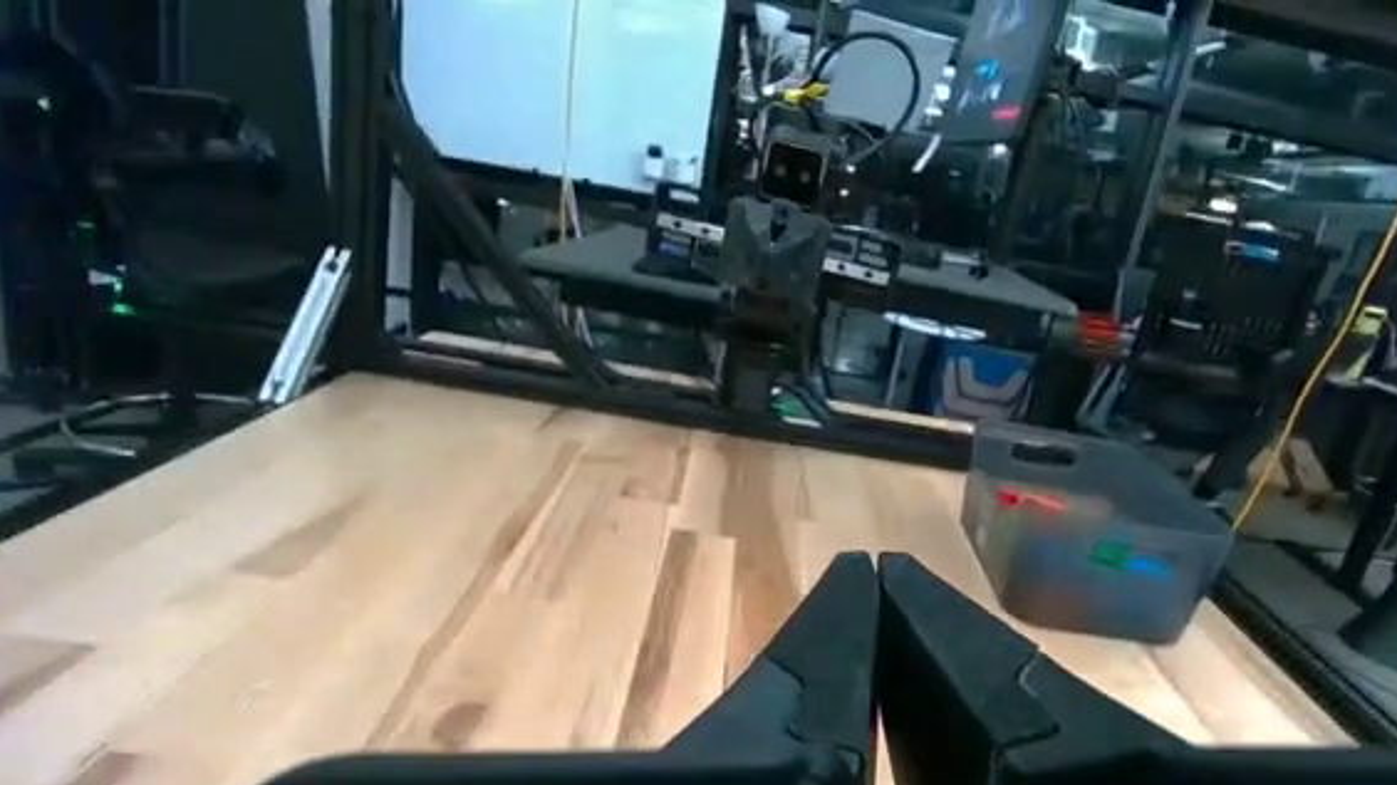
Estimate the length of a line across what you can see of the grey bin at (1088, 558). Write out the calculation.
Real size ≈ 18.9 cm
Edge pixels: (962, 515), (1226, 556)
Apparent size = sqrt((1226 - 962)^2 + (556 - 515)^2) = 267 px
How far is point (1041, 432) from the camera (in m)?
0.685
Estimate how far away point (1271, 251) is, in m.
2.307
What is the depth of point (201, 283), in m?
0.757
